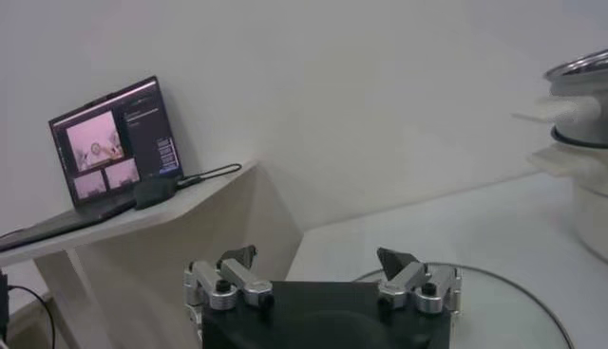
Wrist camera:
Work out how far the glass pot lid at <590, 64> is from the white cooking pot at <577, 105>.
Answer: It comes to 0.136 metres.
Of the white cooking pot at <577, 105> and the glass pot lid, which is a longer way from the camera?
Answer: The glass pot lid, it's more distant.
